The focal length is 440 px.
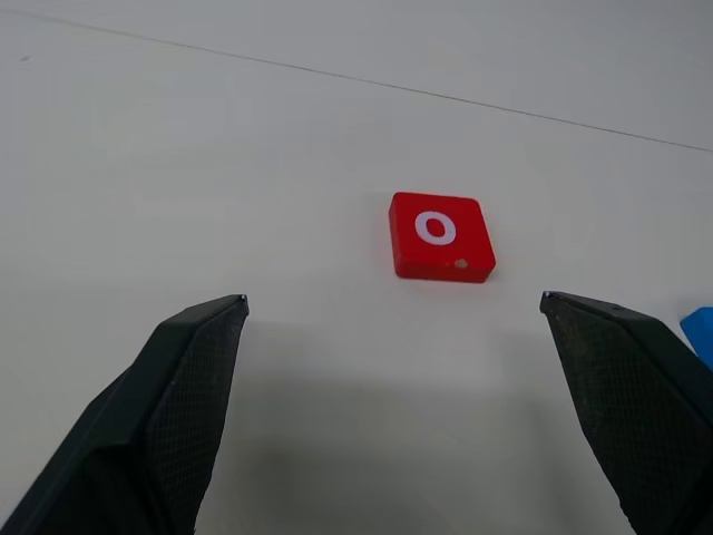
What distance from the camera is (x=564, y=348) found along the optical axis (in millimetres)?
95

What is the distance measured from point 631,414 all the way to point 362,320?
0.08m

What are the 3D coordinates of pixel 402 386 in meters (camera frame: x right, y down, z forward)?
(0.015, 0.035, 0.129)

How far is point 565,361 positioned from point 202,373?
75 mm

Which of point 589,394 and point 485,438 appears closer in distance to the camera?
point 589,394

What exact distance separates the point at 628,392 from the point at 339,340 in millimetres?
80

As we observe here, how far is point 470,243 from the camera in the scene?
0.511 ft

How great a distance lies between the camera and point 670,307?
0.562 ft

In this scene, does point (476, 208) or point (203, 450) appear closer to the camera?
point (203, 450)

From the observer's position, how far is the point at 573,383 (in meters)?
0.09

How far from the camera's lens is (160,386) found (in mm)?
63

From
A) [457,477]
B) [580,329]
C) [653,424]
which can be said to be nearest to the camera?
[653,424]

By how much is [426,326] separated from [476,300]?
2.3cm

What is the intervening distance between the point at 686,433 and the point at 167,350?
0.08m

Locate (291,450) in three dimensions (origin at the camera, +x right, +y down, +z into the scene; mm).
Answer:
(-14, 44, 105)

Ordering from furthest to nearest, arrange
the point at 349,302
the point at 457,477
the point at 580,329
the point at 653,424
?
the point at 349,302, the point at 457,477, the point at 580,329, the point at 653,424

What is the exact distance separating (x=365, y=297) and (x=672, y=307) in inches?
4.88

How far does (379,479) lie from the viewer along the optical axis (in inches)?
4.35

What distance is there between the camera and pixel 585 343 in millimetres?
86

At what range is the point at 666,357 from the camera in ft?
0.22

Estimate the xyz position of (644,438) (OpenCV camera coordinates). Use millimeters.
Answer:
(46, 27, 68)

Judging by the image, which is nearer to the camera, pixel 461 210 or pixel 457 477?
pixel 457 477

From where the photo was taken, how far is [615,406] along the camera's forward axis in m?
0.08
